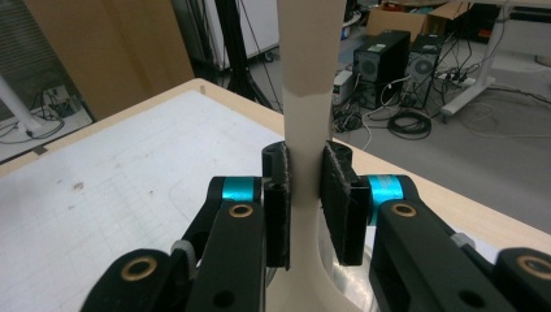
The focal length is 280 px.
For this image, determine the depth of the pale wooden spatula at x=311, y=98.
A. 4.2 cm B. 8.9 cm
B
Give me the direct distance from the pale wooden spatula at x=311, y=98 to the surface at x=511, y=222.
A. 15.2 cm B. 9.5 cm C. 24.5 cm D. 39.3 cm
D
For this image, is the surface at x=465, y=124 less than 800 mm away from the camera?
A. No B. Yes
A
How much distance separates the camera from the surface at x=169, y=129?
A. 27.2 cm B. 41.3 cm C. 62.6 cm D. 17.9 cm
C
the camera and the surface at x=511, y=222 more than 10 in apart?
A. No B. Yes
B
